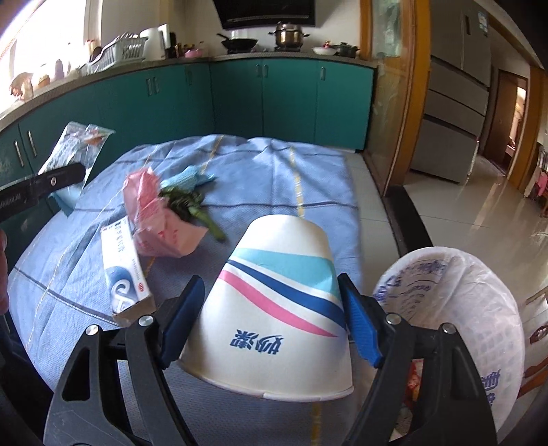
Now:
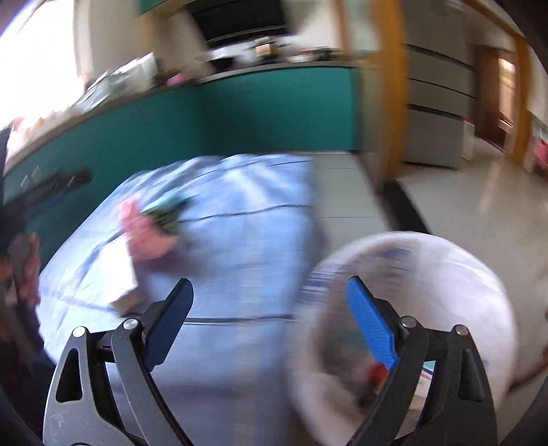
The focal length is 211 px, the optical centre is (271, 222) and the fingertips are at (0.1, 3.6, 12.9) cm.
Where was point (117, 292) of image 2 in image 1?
[118, 294]
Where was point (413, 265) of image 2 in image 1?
[441, 279]
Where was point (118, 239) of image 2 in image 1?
[120, 221]
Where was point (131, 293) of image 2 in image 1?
[137, 305]
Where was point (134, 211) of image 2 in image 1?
[146, 185]
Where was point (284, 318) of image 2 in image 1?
[347, 339]
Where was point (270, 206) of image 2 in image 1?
[313, 201]
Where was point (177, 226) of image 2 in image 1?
[200, 213]
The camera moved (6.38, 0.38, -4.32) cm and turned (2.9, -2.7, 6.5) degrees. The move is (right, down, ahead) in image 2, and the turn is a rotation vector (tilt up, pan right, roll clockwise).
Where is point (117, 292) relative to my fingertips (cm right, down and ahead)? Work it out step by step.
In image 1: (118, 294)
Lens distortion: significant, but it mostly cancels in the depth
With the camera's turn undone = (118, 294) rotated by (-2.9, 2.7, -6.5) degrees = (139, 320)
Parallax in y = 320 − 292 = 28 px
Pixels from centre = 320 − 222 = 98 px
Depth = (focal length × move down − pixels from centre × move ahead) ÷ parallax = (211 × 0.38 − 98 × (-4.32)) ÷ 28 = (80.18 − (-423.36)) ÷ 28 = 503.54 ÷ 28 = 18.0 cm
Right of the camera ≈ -17.2 cm
Down from the camera ≈ 7.8 cm
From the fingertips = (right, down, depth) − fingertips = (-17.2, 7.8, 18.0) − (0.1, 3.6, 12.9) = (-17.3, 4.2, 5.1) cm
Would the fingertips close on that exact spot? no
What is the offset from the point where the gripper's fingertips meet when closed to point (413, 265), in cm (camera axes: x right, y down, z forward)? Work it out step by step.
In image 1: (441, 279)
Lens distortion: too large to triangulate
Depth ≈ 25.0 cm
Right of the camera ≈ 20.4 cm
Down from the camera ≈ 6.1 cm
From the fingertips = (right, down, depth) − fingertips = (20.4, 6.1, 25.0) − (0.1, 3.6, 12.9) = (20.3, 2.5, 12.1) cm
Would the fingertips close on that exact spot? no
